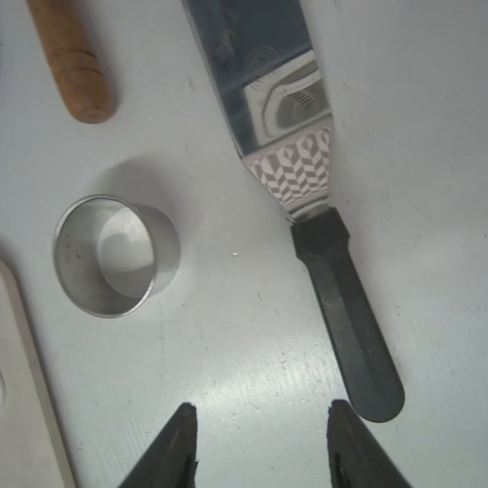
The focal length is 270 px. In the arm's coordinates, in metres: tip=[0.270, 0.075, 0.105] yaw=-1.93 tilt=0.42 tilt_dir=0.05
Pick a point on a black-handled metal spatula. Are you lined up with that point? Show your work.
Black-handled metal spatula: pixel (343, 295)
Spot straight below the gripper: (268, 321)
Gap right in the picture ≈ 0.042 m
Gap up in the picture ≈ 0.023 m
Picture right, in the arm's axes = (cos(yaw), sin(yaw)) = (cos(-1.93), sin(-1.93)) = (-0.352, -0.936)
Picture up, in the arm's axes = (-sin(yaw), cos(yaw)) = (0.936, -0.352)
Move = gap right × picture right + gap up × picture up = 0.042 × (-0.352, -0.936) + 0.023 × (0.936, -0.352) = (0.007, -0.047) m
New position = tip + move = (0.270, 0.075) + (0.007, -0.047) = (0.277, 0.028) m
Length of the move = √(0.007² + (-0.047)²) = 0.048 m
Lined up (within 0.02 m)? 0.048 ≥ 0.02, so no
